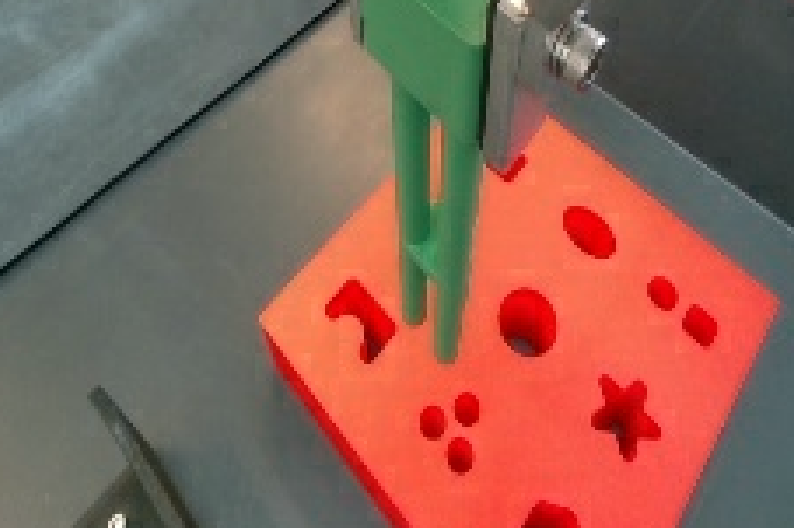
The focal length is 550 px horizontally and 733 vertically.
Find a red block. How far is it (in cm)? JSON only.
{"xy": [606, 347], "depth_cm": 31.9}
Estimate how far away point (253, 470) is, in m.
0.335
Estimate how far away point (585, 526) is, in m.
0.273
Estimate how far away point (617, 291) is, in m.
0.336
